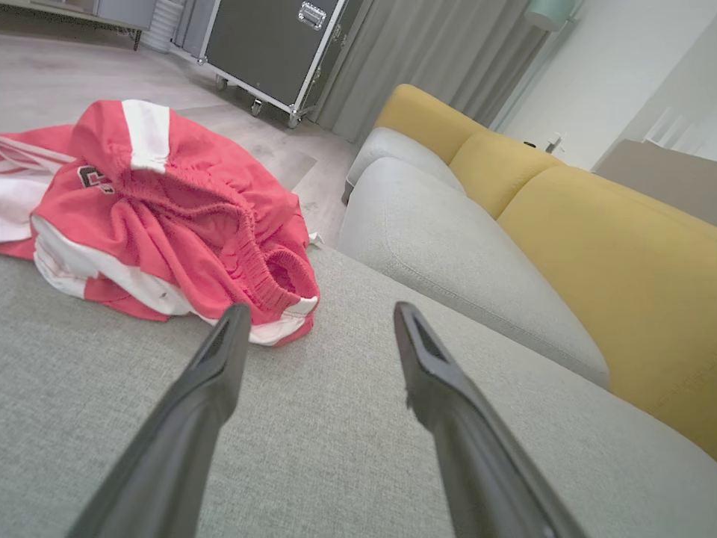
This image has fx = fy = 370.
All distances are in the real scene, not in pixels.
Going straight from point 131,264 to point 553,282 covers 1.18 metres.
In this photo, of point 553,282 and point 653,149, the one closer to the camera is point 553,282.
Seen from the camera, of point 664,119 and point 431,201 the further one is point 664,119.
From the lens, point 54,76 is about 1.39 metres away.
